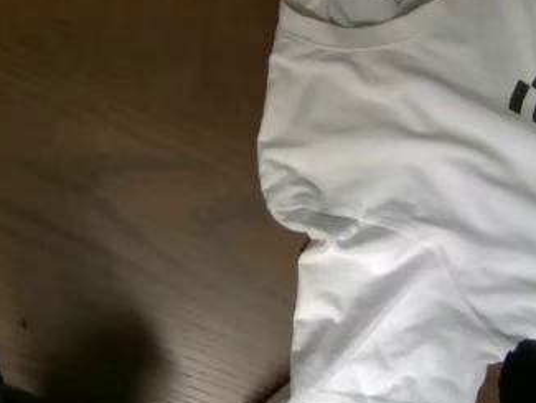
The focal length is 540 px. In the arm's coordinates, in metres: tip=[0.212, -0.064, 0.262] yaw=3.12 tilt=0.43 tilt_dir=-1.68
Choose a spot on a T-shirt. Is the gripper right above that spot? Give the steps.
T-shirt: pixel (518, 131)
Where the gripper would land: (233, 220)
Offset right in the image ≈ 0.190 m
Offset up in the image ≈ 0.063 m
Image right, in the arm's axes = (cos(yaw), sin(yaw)) = (cos(3.12), sin(3.12)) = (-1.000, 0.022)
Image up, in the arm's axes = (-sin(yaw), cos(yaw)) = (-0.022, -1.000)
Move = offset right × image right + offset up × image up = 0.190 × (-1.000, 0.022) + 0.063 × (-0.022, -1.000) = (-0.191, -0.059) m
Target = tip + move = (0.212, -0.064) + (-0.191, -0.059) = (0.021, -0.123) m
Length of the move = √((-0.191)² + (-0.059)²) = 0.200 m
Lined up (within 0.02 m)? 0.200 ≥ 0.02, so no
